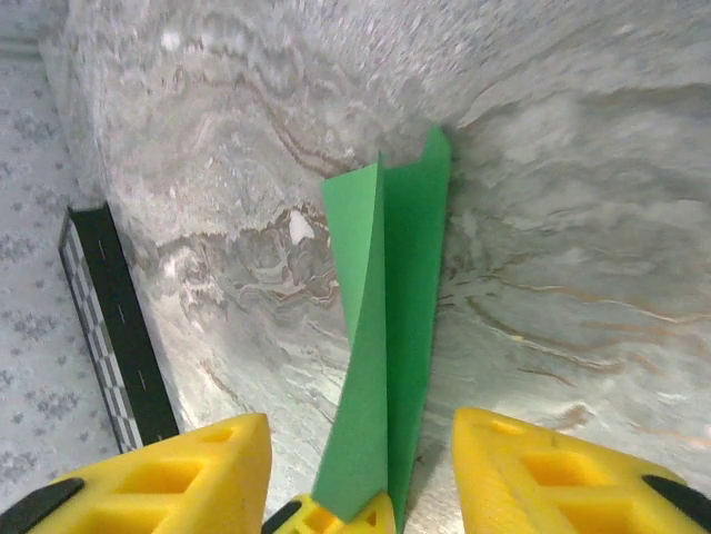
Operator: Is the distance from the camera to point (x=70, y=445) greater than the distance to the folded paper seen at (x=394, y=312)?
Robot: yes
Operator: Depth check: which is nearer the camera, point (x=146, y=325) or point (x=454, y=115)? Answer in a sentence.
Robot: Out of point (x=146, y=325) and point (x=454, y=115), closest to the camera is point (x=454, y=115).
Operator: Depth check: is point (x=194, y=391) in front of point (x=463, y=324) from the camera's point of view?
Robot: no
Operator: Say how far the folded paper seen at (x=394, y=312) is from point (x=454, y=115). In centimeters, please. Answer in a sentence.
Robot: The distance of the folded paper seen at (x=394, y=312) from point (x=454, y=115) is about 8.2 cm.
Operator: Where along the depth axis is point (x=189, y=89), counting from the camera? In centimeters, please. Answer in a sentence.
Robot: From where the picture was taken, point (x=189, y=89) is about 29.2 cm away.
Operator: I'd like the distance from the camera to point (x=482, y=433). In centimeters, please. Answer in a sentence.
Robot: Point (x=482, y=433) sits 7.8 cm from the camera.
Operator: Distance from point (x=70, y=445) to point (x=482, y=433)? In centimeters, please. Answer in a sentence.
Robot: Going straight from point (x=482, y=433) to point (x=70, y=445) covers 72.8 cm.
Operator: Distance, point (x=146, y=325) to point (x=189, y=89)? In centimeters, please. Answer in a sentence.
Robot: Measured point to point, point (x=146, y=325) and point (x=189, y=89) are 32.7 cm apart.
